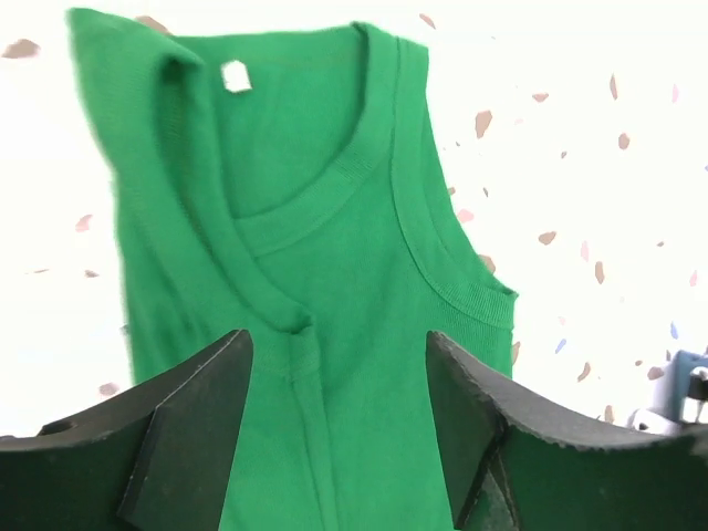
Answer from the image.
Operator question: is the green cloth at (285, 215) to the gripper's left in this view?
yes
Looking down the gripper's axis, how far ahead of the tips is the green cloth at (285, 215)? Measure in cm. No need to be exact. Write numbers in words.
eleven centimetres
